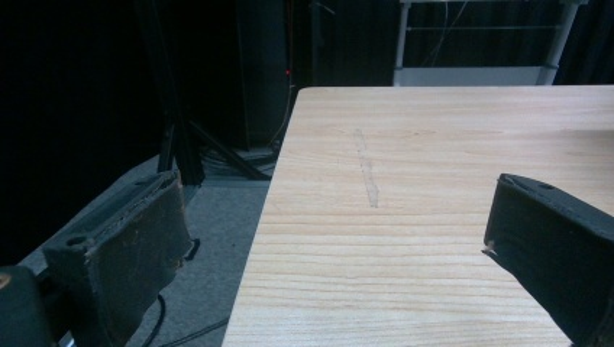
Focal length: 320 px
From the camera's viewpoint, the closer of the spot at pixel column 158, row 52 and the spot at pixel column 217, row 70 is the spot at pixel column 158, row 52.
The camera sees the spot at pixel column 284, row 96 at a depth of 1.3 m.
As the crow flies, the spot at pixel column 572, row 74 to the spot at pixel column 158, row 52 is 1.5 m.
